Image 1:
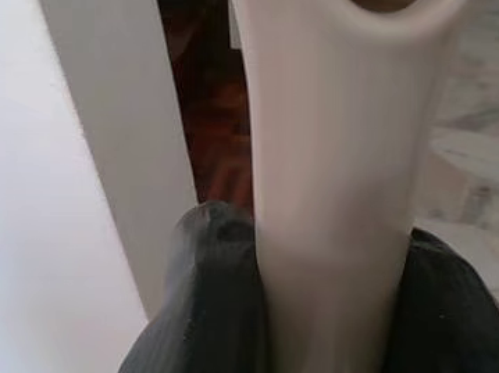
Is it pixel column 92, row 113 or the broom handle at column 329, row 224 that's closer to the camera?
Depth-wise, of pixel column 92, row 113 and the broom handle at column 329, row 224, the nearer is the broom handle at column 329, row 224.

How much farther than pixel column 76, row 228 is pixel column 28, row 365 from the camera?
The depth gap between pixel column 76, row 228 and the farther pixel column 28, row 365 is 13.5 cm.

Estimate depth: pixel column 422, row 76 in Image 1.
In camera coordinates, pixel column 422, row 76 in Image 1 has a depth of 6.0 cm.

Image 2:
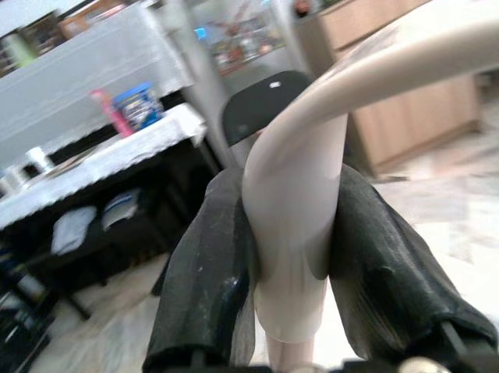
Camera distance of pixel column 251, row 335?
From where the picture was taken, pixel column 251, row 335 is about 6.4 cm away.

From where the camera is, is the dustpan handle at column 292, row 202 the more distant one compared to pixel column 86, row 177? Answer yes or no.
No.

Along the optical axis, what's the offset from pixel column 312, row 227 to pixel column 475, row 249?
Pixel column 475, row 249 sits deeper in the scene than pixel column 312, row 227, by 91.4 cm.

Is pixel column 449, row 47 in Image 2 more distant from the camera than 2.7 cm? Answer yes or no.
Yes.

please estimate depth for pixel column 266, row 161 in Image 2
The distance between the lens and pixel column 266, row 161 in Image 2 is 6.0 cm.

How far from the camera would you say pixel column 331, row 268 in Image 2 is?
The camera's distance to pixel column 331, row 268 in Image 2 comes out to 7.8 cm.

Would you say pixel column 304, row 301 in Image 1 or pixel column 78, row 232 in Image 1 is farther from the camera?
Between pixel column 304, row 301 in Image 1 and pixel column 78, row 232 in Image 1, the more distant from the lens is pixel column 78, row 232 in Image 1.

